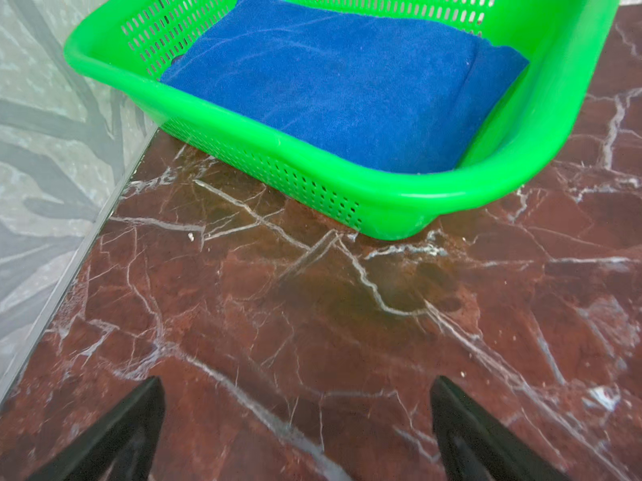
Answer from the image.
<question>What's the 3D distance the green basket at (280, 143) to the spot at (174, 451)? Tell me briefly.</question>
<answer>They're about 17.8 centimeters apart.</answer>
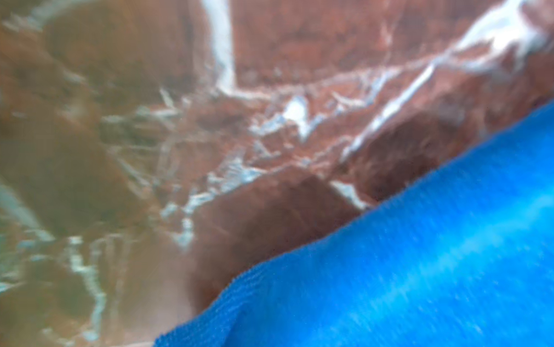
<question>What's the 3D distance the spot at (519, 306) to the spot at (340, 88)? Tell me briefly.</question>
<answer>They're about 5.6 centimeters apart.</answer>
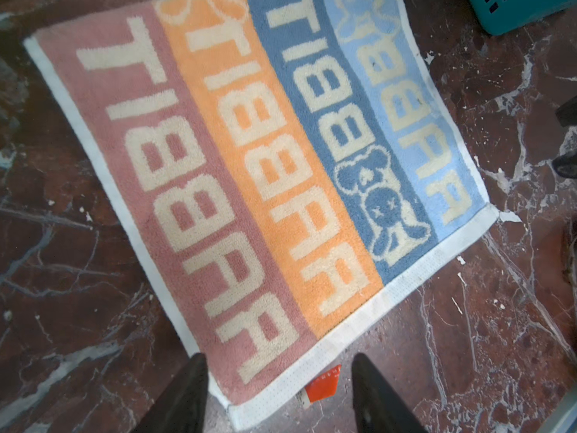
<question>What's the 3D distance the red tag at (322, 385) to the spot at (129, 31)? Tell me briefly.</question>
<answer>They're about 25.3 centimeters apart.</answer>
